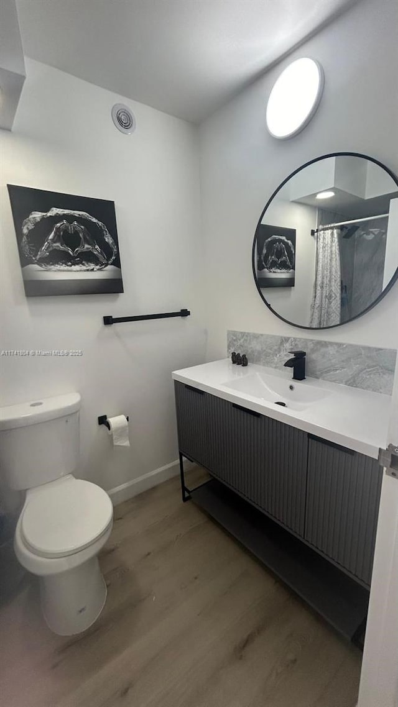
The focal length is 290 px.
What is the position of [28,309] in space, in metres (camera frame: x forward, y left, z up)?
(1.51, 0.89, 0.23)

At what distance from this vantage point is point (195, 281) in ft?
7.11

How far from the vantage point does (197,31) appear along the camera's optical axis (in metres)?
1.26

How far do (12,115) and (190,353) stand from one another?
161cm

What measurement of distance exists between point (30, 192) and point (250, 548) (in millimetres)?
2102

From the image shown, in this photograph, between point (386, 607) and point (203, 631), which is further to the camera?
point (203, 631)

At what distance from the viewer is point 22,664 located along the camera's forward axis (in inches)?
46.3

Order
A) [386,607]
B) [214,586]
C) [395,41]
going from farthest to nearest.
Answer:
[214,586] → [395,41] → [386,607]

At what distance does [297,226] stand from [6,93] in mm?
1384

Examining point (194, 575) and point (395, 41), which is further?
point (194, 575)

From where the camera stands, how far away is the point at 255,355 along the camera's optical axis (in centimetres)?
190

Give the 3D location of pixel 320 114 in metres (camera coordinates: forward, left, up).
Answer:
(1.35, -0.56, 1.10)

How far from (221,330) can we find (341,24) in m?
1.58

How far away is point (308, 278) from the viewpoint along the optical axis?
153cm

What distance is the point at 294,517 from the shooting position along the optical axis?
1.25 metres

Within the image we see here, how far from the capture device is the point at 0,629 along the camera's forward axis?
130cm

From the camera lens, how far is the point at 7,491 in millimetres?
1537

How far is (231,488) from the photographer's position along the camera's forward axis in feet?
5.20

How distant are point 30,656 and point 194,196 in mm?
2608

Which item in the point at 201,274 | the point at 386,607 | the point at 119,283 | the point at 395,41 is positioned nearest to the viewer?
the point at 386,607

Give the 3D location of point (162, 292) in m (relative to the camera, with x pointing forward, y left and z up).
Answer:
(2.00, 0.25, 0.42)

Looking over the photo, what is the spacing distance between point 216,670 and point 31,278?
1.88 metres
